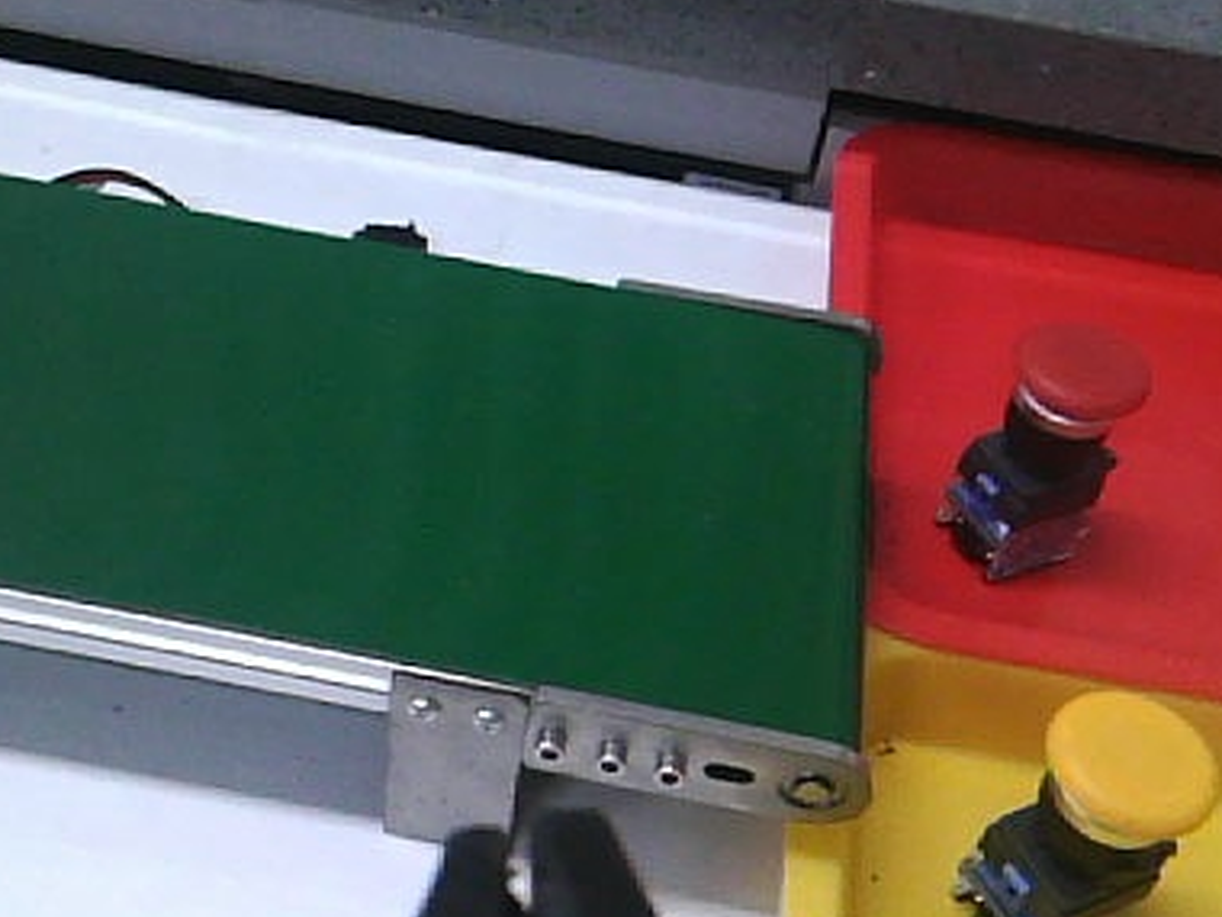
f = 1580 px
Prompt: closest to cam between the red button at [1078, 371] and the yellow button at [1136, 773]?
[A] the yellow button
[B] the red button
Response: A

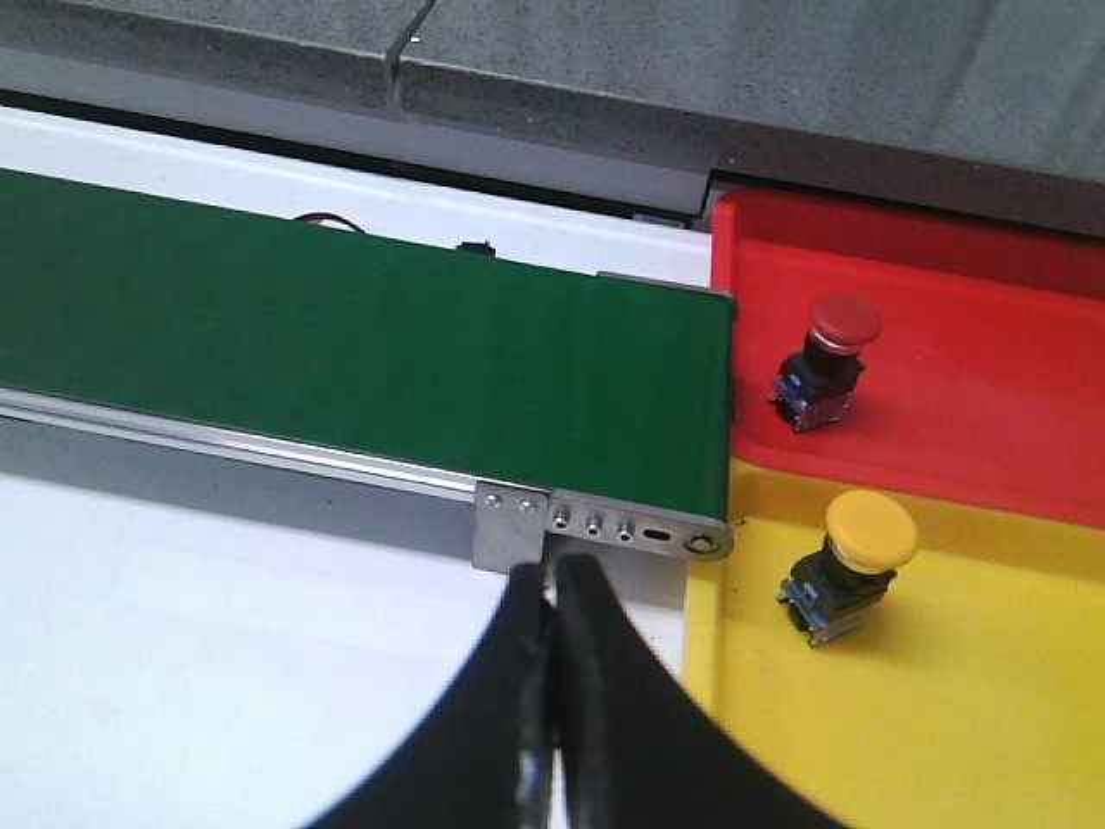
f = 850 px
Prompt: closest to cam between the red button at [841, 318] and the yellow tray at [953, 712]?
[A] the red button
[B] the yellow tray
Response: B

